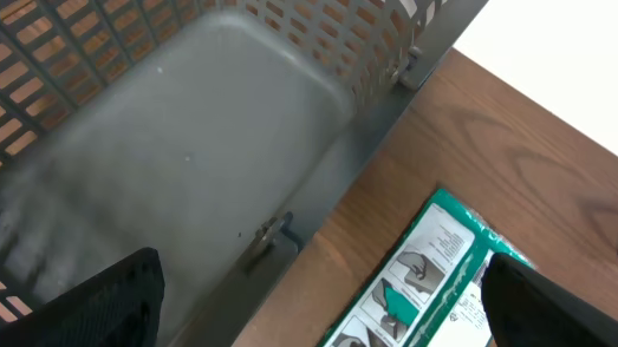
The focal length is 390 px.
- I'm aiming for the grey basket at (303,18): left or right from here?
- Left.
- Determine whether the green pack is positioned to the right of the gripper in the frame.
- Yes.
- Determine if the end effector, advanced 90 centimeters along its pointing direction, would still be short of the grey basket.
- No.
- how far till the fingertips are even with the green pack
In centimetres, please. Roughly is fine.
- ~20 centimeters.
